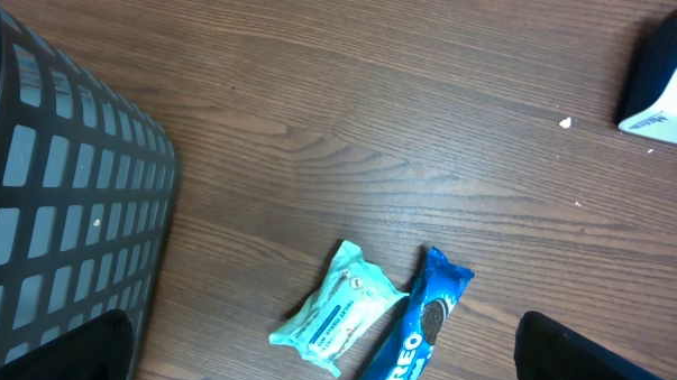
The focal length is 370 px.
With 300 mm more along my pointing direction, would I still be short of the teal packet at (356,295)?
no
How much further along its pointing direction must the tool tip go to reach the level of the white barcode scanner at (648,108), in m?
0.259 m
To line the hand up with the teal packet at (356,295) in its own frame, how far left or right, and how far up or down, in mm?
right 36 mm; down 166 mm
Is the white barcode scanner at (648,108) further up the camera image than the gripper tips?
yes
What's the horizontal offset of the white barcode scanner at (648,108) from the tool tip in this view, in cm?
right 29.5 cm
